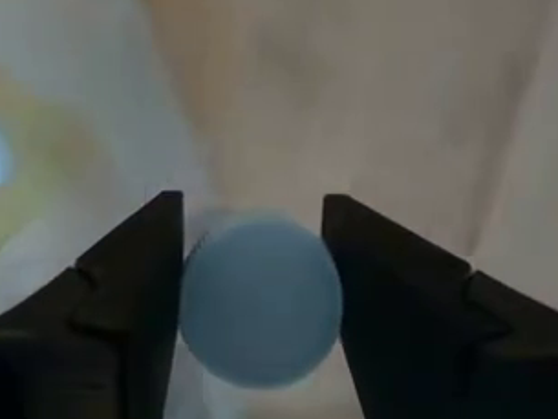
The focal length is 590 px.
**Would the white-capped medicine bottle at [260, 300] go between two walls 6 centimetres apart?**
Yes

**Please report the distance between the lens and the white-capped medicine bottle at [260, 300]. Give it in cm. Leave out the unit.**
9.1

